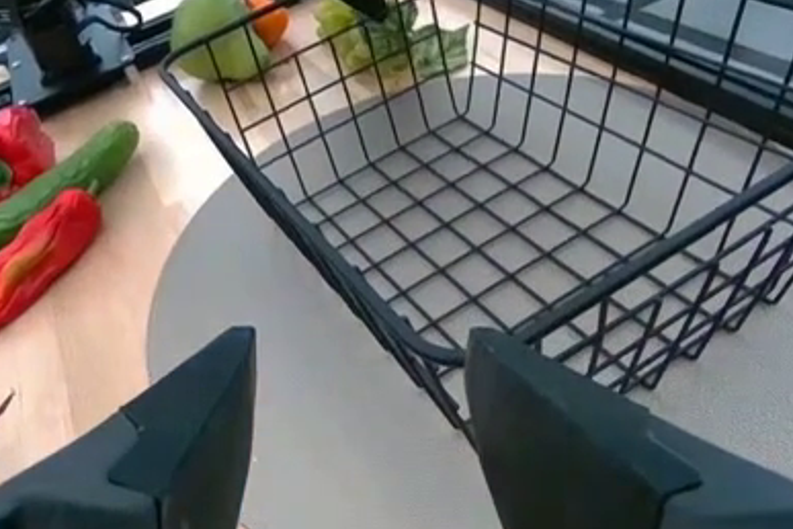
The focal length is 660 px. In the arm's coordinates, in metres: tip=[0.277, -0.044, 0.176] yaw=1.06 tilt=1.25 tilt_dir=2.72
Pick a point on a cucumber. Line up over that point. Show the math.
Cucumber: pixel (93, 165)
Spot straight below the gripper: below the image
Offset right in the image ≈ -0.220 m
Offset up in the image ≈ 0.352 m
Image right, in the arm's axes = (cos(yaw), sin(yaw)) = (cos(1.06), sin(1.06)) = (0.489, 0.872)
Image up, in the arm's axes = (-sin(yaw), cos(yaw)) = (-0.872, 0.489)
Move = offset right × image right + offset up × image up = -0.220 × (0.489, 0.872) + 0.352 × (-0.872, 0.489) = (-0.415, -0.020) m
Goal = tip + move = (0.277, -0.044) + (-0.415, -0.020) = (-0.138, -0.064) m
Length of the move = √((-0.415)² + (-0.020)²) = 0.415 m
Lined up before the move (within 0.02 m)? 0.415 ≥ 0.02, so no
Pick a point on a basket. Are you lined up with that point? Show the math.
Basket: pixel (580, 195)
Spot straight below the gripper: below the image
Offset right in the image ≈ 0.102 m
Offset up in the image ≈ 0.238 m
Image right, in the arm's axes = (cos(yaw), sin(yaw)) = (cos(1.06), sin(1.06)) = (0.489, 0.872)
Image up, in the arm's axes = (-sin(yaw), cos(yaw)) = (-0.872, 0.489)
Move = offset right × image right + offset up × image up = 0.102 × (0.489, 0.872) + 0.238 × (-0.872, 0.489) = (-0.158, 0.205) m
Goal = tip + move = (0.277, -0.044) + (-0.158, 0.205) = (0.119, 0.161) m
Length of the move = √((-0.158)² + 0.205²) = 0.259 m
Lined up (within 0.02 m)? 0.259 ≥ 0.02, so no
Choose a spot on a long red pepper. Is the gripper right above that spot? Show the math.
Long red pepper: pixel (56, 236)
Spot straight below the gripper: below the image
Offset right in the image ≈ -0.228 m
Offset up in the image ≈ 0.274 m
Image right, in the arm's axes = (cos(yaw), sin(yaw)) = (cos(1.06), sin(1.06)) = (0.489, 0.872)
Image up, in the arm's axes = (-sin(yaw), cos(yaw)) = (-0.872, 0.489)
Move = offset right × image right + offset up × image up = -0.228 × (0.489, 0.872) + 0.274 × (-0.872, 0.489) = (-0.350, -0.065) m
Goal = tip + move = (0.277, -0.044) + (-0.350, -0.065) = (-0.073, -0.109) m
Length of the move = √((-0.350)² + (-0.065)²) = 0.356 m
Lined up (within 0.02 m)? 0.356 ≥ 0.02, so no
